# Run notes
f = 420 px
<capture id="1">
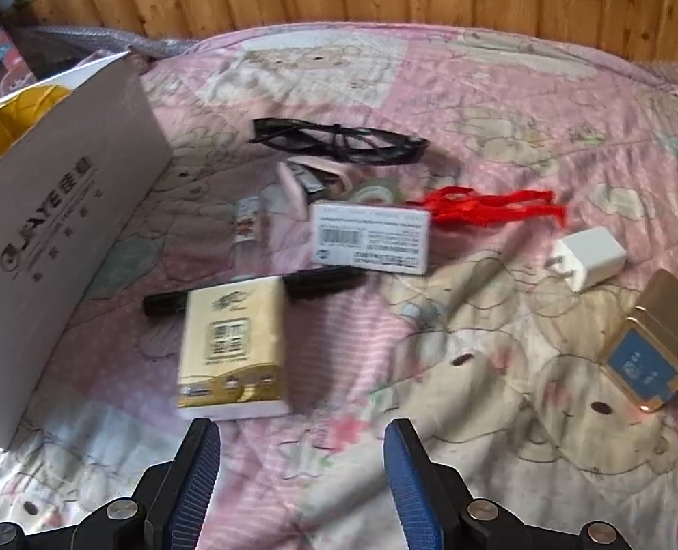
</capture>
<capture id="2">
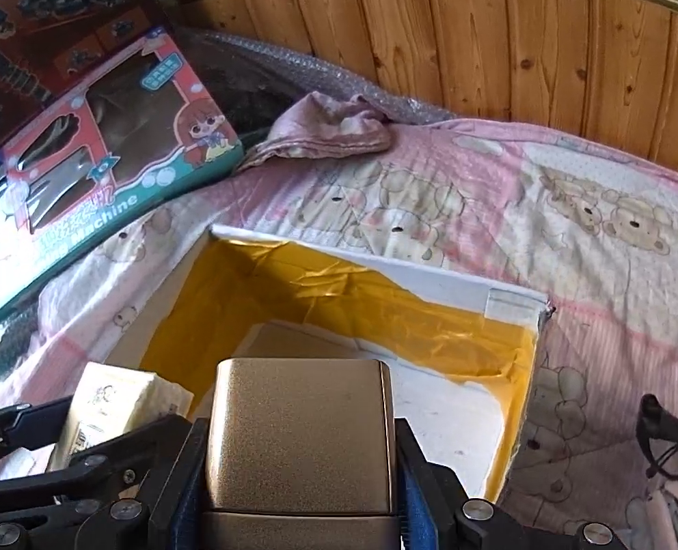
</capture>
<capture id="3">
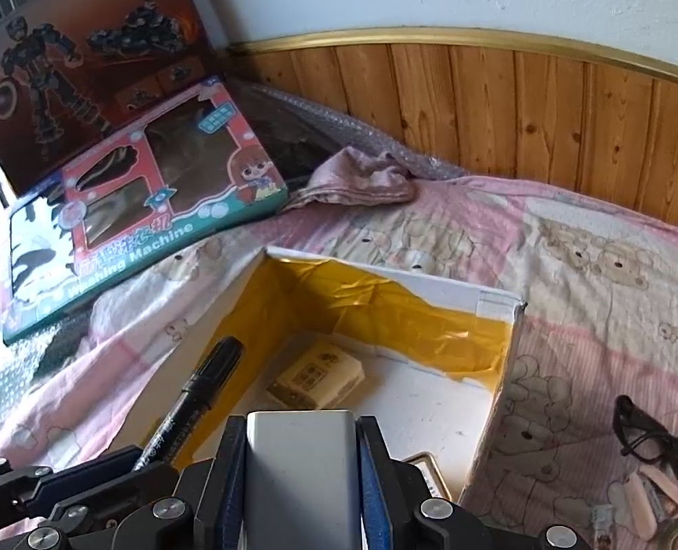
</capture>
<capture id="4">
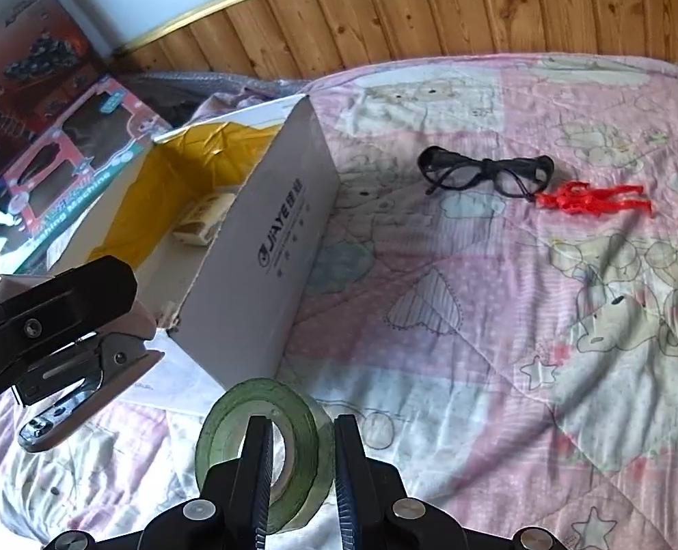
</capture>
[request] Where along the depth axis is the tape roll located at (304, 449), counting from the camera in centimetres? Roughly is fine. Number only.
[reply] 11
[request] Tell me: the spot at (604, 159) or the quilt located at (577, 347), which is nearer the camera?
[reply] quilt located at (577, 347)
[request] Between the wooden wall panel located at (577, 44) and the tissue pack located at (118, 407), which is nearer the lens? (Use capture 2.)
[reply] tissue pack
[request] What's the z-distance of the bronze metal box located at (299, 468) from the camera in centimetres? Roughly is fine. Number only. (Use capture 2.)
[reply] 9
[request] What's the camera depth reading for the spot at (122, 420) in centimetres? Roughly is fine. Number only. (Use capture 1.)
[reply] 21
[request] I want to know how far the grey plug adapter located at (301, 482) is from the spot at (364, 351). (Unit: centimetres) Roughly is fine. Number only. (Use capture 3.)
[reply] 31
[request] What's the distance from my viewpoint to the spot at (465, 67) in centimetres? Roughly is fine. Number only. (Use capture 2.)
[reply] 46
